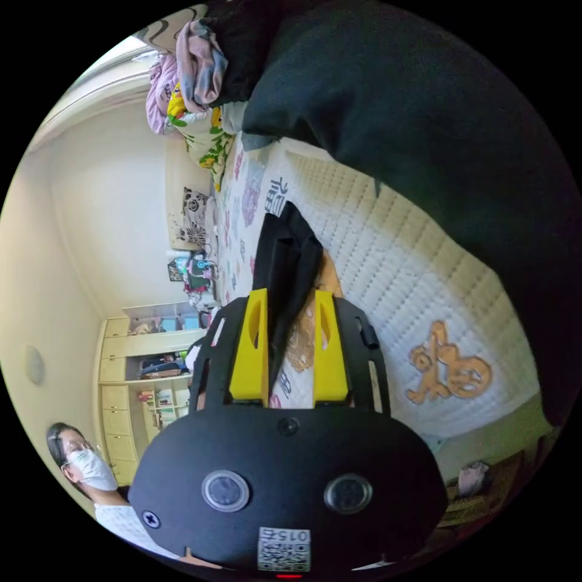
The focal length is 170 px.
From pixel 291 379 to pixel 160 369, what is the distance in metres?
3.171

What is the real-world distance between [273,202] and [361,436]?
0.307 m

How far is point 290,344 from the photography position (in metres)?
0.263

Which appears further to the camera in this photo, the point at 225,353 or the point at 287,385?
the point at 287,385

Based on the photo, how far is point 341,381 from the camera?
0.210ft

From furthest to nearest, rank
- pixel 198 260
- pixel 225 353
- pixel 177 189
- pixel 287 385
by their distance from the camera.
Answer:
pixel 198 260, pixel 177 189, pixel 287 385, pixel 225 353

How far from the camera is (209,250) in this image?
1731mm

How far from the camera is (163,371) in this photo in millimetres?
2205

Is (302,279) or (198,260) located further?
(198,260)

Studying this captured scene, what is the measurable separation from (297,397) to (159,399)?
3551 mm

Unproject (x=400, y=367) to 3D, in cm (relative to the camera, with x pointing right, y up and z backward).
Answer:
(7.9, -5.3, -10.5)

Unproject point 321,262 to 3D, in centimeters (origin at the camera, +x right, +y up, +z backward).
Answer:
(2.9, 3.4, -17.4)

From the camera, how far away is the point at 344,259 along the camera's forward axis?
145 millimetres

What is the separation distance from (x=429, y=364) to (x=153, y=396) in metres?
3.780

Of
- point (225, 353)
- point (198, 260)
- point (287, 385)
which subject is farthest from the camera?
point (198, 260)

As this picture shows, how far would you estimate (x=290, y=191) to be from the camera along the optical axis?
0.707ft

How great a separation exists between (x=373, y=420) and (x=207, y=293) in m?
2.839

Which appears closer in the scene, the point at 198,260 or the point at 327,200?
the point at 327,200

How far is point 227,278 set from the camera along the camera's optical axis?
2.829 feet

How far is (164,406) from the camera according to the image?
7.061 ft

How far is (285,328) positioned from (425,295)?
19.1 centimetres

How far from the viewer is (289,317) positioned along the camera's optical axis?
0.229m

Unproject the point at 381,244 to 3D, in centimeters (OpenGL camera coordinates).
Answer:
(6.3, 3.6, -11.0)
